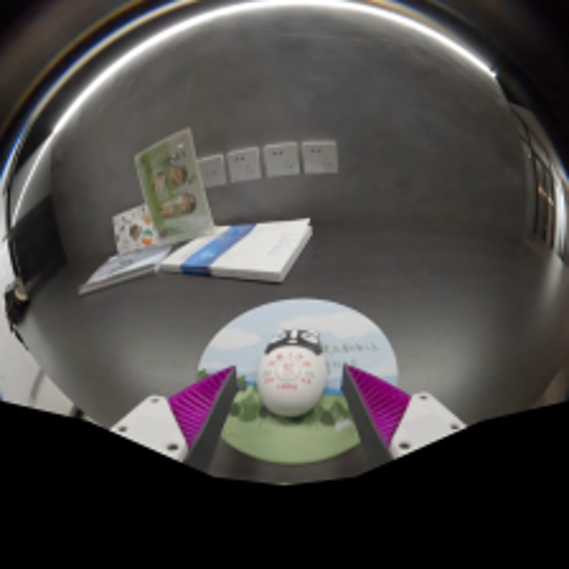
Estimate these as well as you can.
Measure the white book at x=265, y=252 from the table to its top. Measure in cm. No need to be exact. Approx. 4 cm
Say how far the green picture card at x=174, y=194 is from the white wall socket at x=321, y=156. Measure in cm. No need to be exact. Approx. 41 cm
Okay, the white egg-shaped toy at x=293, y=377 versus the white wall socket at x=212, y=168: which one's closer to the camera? The white egg-shaped toy
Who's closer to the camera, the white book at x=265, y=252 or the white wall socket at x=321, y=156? The white book
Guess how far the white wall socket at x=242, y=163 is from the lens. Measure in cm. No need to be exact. Approx. 54 cm
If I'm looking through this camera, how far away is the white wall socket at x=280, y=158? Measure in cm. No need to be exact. Approx. 53 cm
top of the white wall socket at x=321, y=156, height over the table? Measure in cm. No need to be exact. Approx. 23 cm
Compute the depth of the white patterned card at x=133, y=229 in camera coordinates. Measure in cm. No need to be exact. Approx. 63 cm
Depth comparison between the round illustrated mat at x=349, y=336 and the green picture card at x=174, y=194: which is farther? The green picture card
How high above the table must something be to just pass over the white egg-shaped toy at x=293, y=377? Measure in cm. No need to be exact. Approx. 4 cm
